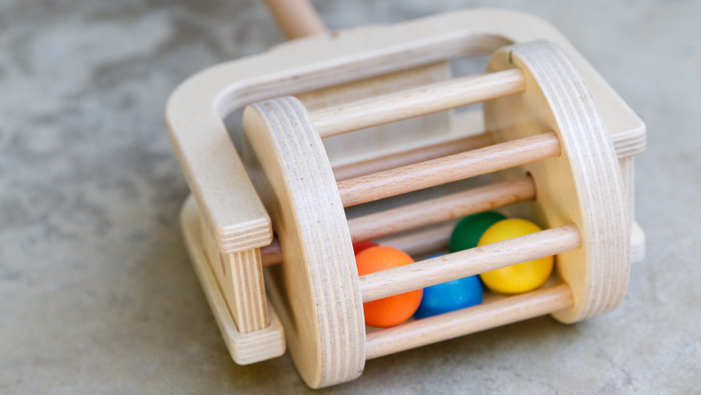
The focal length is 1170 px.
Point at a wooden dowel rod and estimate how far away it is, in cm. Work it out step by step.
Location: (449, 169)
Edge pixels: (341, 194), (558, 143)
Size in the image = √((558 − 341)² + (194 − 143)²) = 223 px
Physical size ≈ 8.3 cm
Depth = focal length × physical size ÷ size in the image = 1170 × 8.3 ÷ 223 = 43.5 cm
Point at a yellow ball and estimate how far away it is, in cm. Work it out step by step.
Location: (520, 270)
Edge pixels: (504, 220), (523, 291)
Size in the image = √((523 − 504)² + (291 − 220)²) = 73 px
Physical size ≈ 2.9 cm
Depth = focal length × physical size ÷ size in the image = 1170 × 2.9 ÷ 73 = 46.5 cm
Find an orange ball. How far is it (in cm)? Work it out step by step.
Location: (392, 303)
Edge pixels: (378, 246), (395, 324)
Size in the image = √((395 − 378)² + (324 − 246)²) = 80 px
Physical size ≈ 3.1 cm
Depth = focal length × physical size ÷ size in the image = 1170 × 3.1 ÷ 80 = 45.3 cm
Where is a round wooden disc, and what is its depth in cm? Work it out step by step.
Location: (307, 243)
Edge pixels: (275, 99), (336, 381)
Size in the image = √((336 − 275)² + (381 − 99)²) = 289 px
Physical size ≈ 10.4 cm
Depth = focal length × physical size ÷ size in the image = 1170 × 10.4 ÷ 289 = 42.1 cm
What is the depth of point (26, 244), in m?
0.565
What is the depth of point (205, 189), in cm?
44.5
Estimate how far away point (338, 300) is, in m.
0.416
